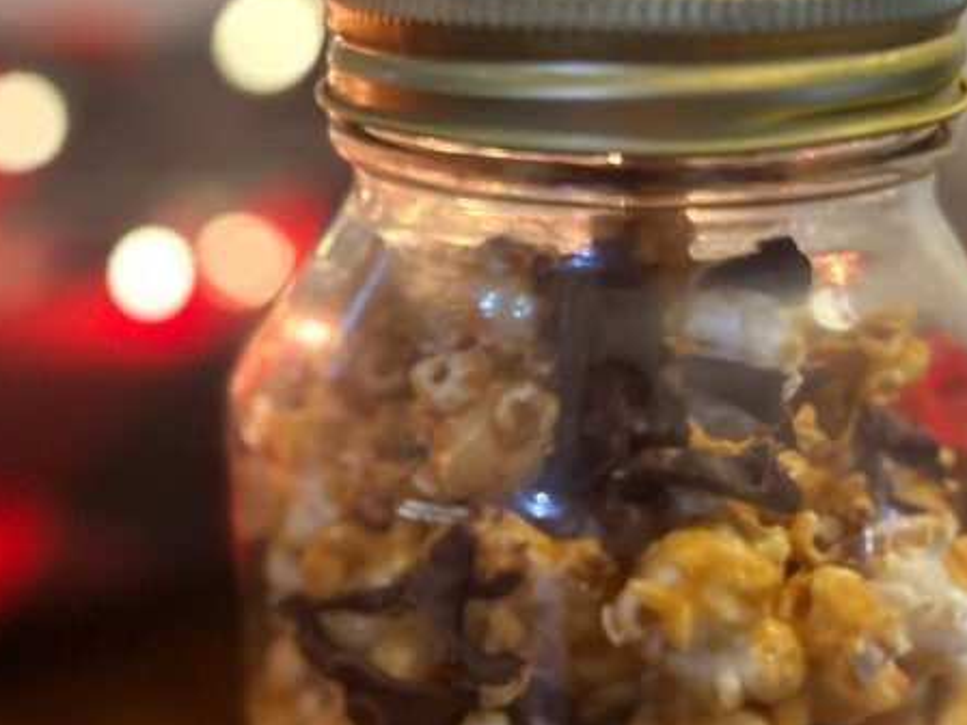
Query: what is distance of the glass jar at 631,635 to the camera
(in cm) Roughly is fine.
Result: 26
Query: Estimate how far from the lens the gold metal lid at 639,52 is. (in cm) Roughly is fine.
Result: 25
